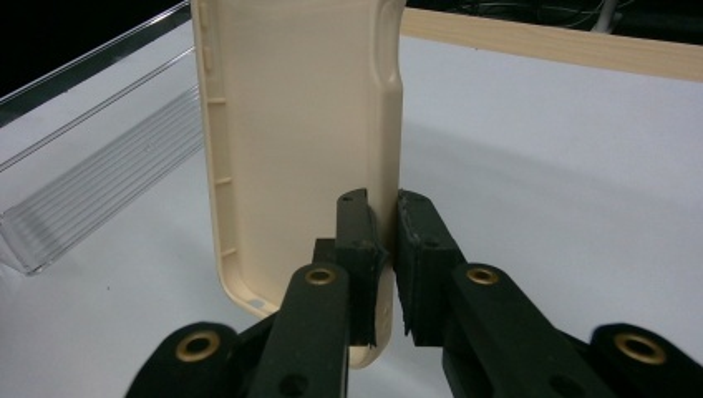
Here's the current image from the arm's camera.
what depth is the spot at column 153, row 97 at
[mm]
Maybe 382 millimetres.
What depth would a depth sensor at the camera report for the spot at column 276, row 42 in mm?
It's 96 millimetres away.
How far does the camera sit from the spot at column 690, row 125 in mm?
Depth: 229 millimetres.
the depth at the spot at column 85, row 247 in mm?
Maybe 260 millimetres.
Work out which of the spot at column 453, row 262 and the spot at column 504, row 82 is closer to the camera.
Going with the spot at column 453, row 262.
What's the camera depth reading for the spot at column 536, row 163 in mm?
Approximately 233 millimetres.
